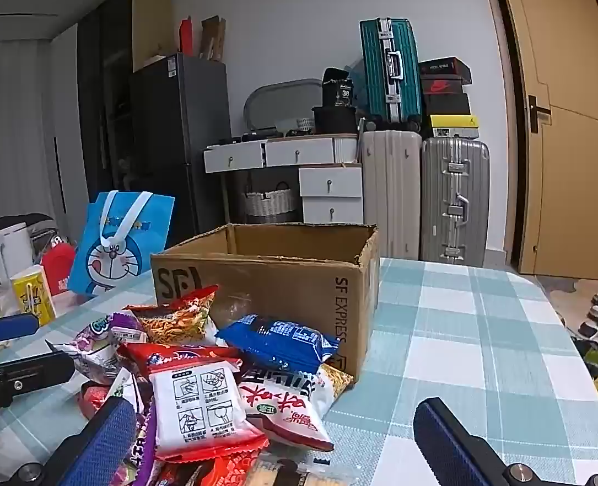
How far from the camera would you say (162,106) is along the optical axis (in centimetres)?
241.6

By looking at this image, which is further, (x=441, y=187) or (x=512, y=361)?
(x=441, y=187)

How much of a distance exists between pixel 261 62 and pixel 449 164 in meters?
1.806

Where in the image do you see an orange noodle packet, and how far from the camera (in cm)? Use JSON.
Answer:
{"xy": [177, 314], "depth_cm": 28.1}

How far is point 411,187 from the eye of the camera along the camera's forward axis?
2.023 m

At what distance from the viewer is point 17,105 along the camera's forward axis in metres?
2.565

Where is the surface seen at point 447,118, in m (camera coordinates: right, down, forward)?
(0.966, -0.852, 1.976)

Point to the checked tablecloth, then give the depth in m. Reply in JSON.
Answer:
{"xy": [480, 345], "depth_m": 0.340}

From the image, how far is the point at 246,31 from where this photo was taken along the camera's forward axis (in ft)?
8.606

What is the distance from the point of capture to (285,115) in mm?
2644

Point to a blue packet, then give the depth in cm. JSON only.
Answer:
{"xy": [279, 342], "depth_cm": 22.0}

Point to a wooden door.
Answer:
(574, 118)

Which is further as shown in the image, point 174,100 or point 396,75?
point 174,100

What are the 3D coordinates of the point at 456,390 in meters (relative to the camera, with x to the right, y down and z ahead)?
(0.149, 0.129, 0.268)

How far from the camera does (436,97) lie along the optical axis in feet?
6.594

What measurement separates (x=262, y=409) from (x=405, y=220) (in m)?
2.016

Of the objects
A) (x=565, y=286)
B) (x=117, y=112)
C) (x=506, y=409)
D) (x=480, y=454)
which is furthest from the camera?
(x=117, y=112)

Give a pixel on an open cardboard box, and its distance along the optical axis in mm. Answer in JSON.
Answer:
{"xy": [292, 267], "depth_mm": 275}

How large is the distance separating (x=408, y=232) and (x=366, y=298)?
1.901 m

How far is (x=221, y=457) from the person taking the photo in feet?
0.543

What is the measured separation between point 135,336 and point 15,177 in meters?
3.878

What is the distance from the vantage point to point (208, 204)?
2.608 metres
